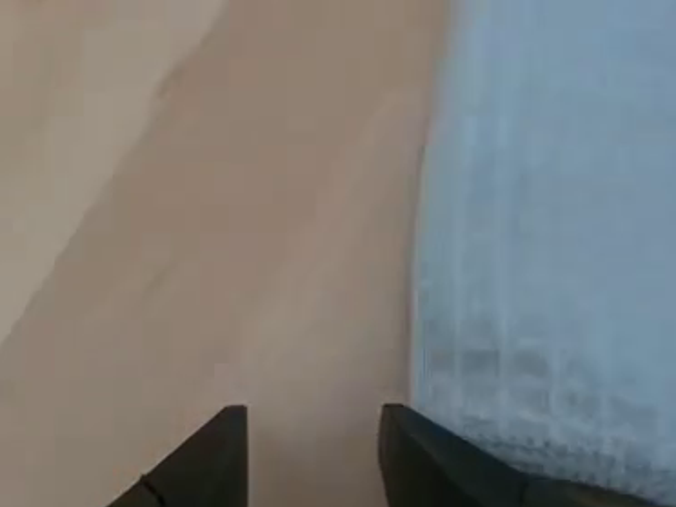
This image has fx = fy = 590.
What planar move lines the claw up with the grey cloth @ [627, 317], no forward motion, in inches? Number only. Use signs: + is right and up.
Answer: [2.4, 0.7]
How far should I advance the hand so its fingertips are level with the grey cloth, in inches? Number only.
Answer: 0.5
